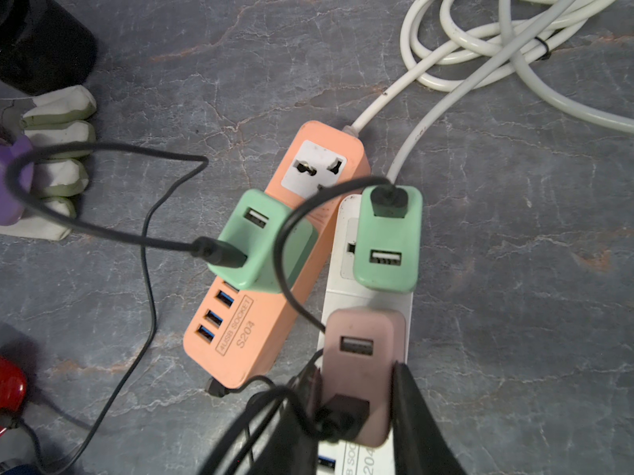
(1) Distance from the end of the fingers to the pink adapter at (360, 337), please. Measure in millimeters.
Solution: Approximately 18 millimetres.
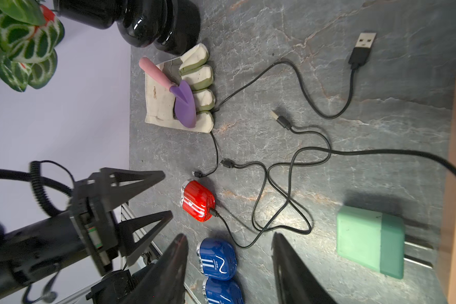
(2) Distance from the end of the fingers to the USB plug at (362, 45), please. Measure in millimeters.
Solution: Approximately 198 millimetres.
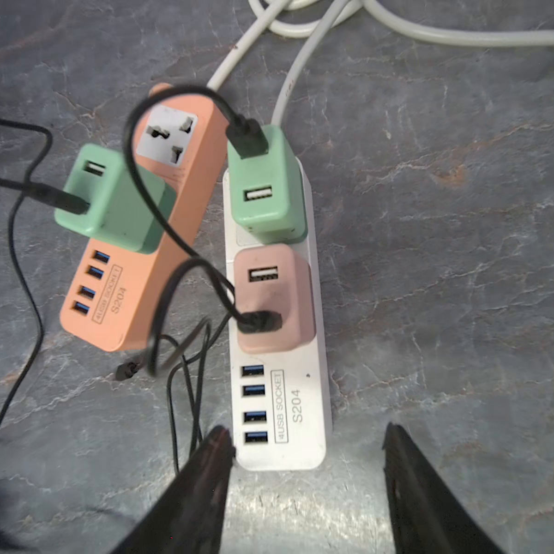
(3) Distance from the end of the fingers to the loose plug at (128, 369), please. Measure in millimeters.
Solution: Approximately 155 millimetres.
